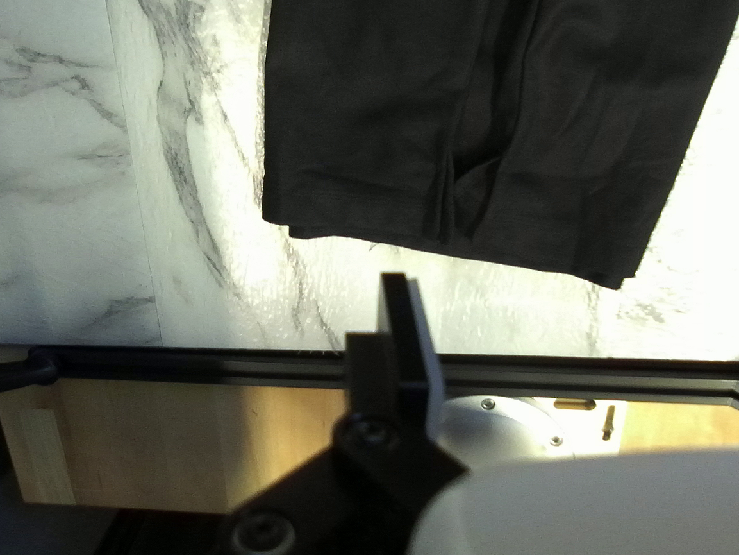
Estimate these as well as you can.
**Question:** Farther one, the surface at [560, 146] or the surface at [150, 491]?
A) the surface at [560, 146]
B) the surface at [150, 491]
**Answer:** B

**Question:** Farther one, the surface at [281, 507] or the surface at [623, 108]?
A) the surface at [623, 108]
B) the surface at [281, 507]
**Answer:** A

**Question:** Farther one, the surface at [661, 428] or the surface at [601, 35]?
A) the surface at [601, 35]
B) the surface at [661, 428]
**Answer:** B

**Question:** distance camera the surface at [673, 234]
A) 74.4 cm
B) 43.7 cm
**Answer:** B

